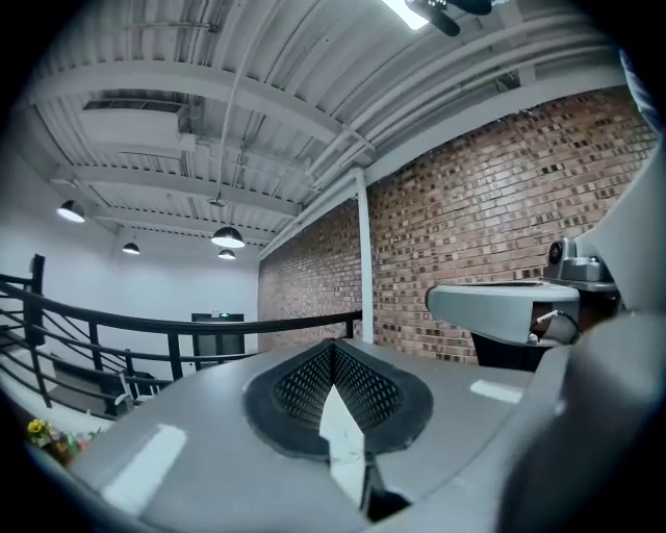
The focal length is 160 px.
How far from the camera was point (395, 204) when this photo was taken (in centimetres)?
141.9

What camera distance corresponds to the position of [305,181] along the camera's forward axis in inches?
99.59

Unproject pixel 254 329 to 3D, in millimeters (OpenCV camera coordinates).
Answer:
(-527, 457, 970)

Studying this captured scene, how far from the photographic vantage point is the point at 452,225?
994mm

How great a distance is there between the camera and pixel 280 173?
7.465 feet

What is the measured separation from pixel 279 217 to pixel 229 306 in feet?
13.656

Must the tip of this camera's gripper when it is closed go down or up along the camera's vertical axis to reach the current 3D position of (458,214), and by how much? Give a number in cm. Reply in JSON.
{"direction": "up", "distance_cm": 41.0}

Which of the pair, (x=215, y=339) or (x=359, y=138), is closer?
(x=359, y=138)

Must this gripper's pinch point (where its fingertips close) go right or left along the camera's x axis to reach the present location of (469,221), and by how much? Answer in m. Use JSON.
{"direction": "right", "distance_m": 0.976}

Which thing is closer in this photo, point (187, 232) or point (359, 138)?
point (359, 138)

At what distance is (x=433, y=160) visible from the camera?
43.43 inches

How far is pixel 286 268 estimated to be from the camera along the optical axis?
3.631 metres

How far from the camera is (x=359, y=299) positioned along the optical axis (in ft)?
5.525

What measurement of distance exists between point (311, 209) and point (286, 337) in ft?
9.042

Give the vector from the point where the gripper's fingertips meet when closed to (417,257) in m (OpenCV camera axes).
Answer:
(0.707, -0.097, 1.096)

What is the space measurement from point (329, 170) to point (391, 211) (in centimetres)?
92.6

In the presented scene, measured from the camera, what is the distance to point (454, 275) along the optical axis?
0.959 m

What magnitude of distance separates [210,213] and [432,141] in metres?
4.672

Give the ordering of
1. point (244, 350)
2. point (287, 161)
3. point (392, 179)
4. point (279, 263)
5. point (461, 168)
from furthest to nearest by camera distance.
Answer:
point (244, 350) → point (279, 263) → point (287, 161) → point (392, 179) → point (461, 168)

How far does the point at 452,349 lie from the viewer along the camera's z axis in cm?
88.0

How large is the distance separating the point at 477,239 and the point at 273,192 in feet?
10.252

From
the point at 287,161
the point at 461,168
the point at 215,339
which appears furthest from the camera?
the point at 215,339

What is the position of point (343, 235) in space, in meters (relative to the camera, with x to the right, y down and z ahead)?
(0.164, -0.356, 2.030)

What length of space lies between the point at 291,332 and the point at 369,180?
3026mm

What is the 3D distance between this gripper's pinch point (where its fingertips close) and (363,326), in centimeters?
139.7

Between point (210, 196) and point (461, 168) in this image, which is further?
point (210, 196)

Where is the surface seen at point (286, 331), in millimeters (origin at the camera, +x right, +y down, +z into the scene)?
(-997, 1535, 3276)
